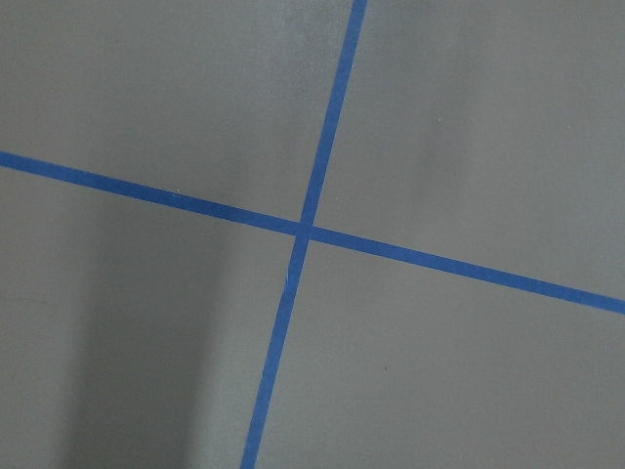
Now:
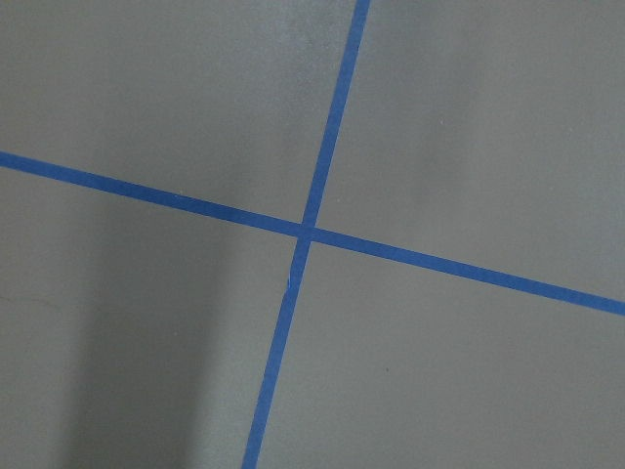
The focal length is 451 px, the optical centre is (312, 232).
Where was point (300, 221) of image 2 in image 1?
[298, 219]
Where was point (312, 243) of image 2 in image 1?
[311, 242]
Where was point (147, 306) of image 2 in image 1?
[145, 305]
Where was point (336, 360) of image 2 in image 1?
[335, 358]
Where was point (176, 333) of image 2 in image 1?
[174, 332]
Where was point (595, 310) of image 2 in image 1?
[595, 308]
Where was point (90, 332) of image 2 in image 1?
[88, 332]
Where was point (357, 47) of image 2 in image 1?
[356, 44]
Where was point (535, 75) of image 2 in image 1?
[535, 72]
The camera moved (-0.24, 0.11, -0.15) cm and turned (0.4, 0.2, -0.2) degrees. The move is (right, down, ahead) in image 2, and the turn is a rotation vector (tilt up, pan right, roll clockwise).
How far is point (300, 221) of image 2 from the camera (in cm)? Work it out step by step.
Same point in image 1: (298, 219)
Lens distortion: small
Corrected for the turn = (298, 219) rotated by (-0.4, -0.2, 0.2) degrees = (296, 222)
Shift in x = 296 − 300 = -4 px, too small to triangulate
Estimated depth ≈ 32.8 cm
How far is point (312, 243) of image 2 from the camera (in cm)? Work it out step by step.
Same point in image 1: (311, 242)
Lens distortion: small
Corrected for the turn = (311, 242) rotated by (-0.4, -0.2, 0.2) degrees = (309, 245)
Shift in x = 309 − 312 = -3 px, too small to triangulate
Estimated depth ≈ 32.9 cm
